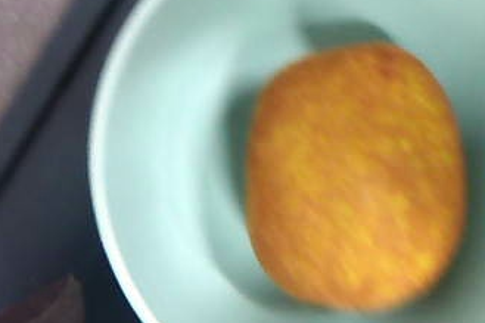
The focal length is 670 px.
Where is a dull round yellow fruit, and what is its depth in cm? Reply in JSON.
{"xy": [356, 164], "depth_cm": 16.6}
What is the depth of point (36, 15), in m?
0.221
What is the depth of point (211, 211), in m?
0.199
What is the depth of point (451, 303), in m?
0.183
